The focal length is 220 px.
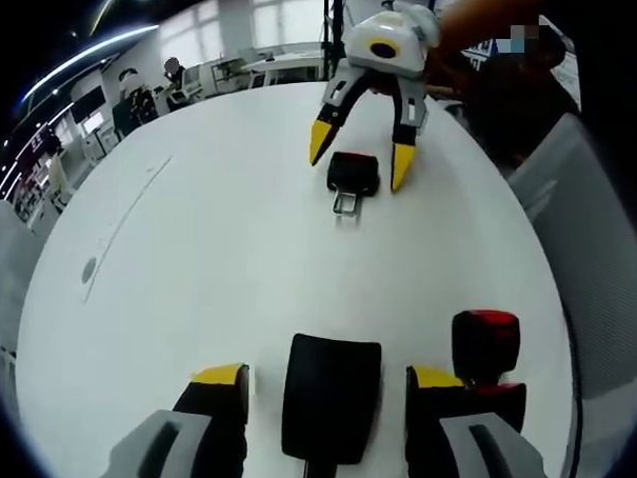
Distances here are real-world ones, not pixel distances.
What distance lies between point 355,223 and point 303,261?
2.36 inches

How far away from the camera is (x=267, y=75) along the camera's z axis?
161.6 centimetres

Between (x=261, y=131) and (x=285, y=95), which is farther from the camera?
(x=285, y=95)

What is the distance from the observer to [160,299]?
16.2 cm

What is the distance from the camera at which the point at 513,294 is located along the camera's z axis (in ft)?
0.47

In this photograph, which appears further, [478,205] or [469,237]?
[478,205]

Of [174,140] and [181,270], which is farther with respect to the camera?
[174,140]

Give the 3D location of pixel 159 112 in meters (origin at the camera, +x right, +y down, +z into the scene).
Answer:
(-2.321, -1.930, 2.256)

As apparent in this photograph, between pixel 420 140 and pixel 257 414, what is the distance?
15.66 inches

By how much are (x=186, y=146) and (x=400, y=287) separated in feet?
1.43

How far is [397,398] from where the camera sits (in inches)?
4.34

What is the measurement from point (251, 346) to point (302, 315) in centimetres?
4.4

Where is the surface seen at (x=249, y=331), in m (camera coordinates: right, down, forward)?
(-0.051, 0.065, 0.145)

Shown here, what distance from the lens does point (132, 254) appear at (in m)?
0.20

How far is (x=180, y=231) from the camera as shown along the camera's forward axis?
0.21 metres

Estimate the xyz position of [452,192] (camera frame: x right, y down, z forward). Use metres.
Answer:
(0.158, -0.059, 0.228)

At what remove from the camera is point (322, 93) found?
1.606 ft

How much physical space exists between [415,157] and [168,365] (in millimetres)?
362

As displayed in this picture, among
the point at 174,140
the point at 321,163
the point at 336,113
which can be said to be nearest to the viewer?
the point at 336,113

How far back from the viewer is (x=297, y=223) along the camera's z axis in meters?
0.20

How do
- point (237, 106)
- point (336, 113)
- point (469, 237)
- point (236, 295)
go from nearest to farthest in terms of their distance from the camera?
point (236, 295) → point (469, 237) → point (336, 113) → point (237, 106)

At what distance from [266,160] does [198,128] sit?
0.949 ft

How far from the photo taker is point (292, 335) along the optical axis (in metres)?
0.14
